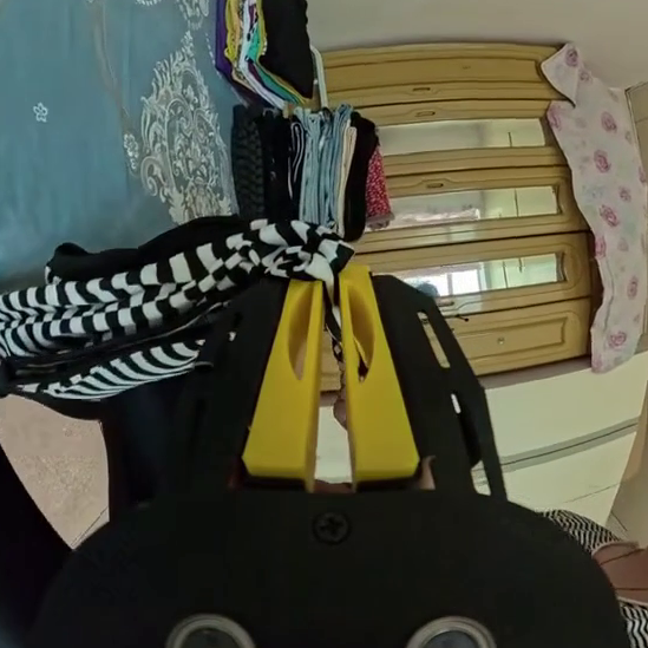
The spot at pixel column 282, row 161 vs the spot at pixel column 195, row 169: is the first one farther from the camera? yes
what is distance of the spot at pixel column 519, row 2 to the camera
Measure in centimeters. 93 cm from the camera.
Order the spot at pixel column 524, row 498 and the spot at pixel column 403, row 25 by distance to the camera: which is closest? The spot at pixel column 403, row 25 is nearer.
